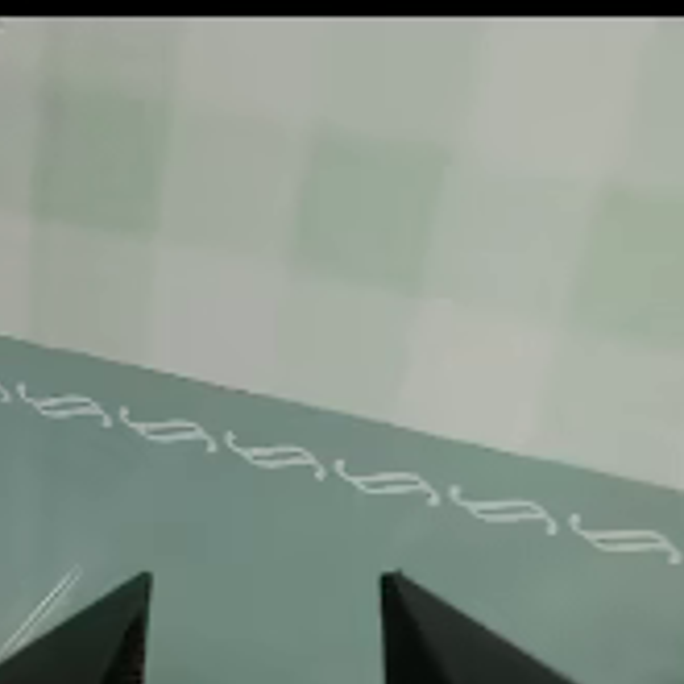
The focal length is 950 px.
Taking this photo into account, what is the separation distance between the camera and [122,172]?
10.93 inches

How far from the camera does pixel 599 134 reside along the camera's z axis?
0.258 meters

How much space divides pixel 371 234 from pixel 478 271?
1.25 inches

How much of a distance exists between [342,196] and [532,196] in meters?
0.051

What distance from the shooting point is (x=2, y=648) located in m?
0.334

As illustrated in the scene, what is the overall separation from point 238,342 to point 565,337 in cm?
9.5

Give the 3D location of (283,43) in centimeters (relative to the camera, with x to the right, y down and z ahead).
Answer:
(-1.6, -8.0, 26.1)

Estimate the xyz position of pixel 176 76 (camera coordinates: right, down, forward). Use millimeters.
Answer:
(-46, -74, 268)

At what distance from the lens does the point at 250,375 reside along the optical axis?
0.954 feet

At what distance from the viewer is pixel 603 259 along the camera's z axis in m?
0.267

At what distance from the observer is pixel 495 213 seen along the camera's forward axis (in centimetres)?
26.7

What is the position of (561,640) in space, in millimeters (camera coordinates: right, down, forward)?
(69, 94, 300)

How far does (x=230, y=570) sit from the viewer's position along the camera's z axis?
1.021 ft

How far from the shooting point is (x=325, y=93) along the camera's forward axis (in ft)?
0.866

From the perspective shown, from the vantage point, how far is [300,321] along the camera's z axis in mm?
283

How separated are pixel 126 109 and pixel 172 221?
3.4cm

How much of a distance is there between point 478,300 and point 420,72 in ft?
0.209

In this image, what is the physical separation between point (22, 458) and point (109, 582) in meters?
0.053
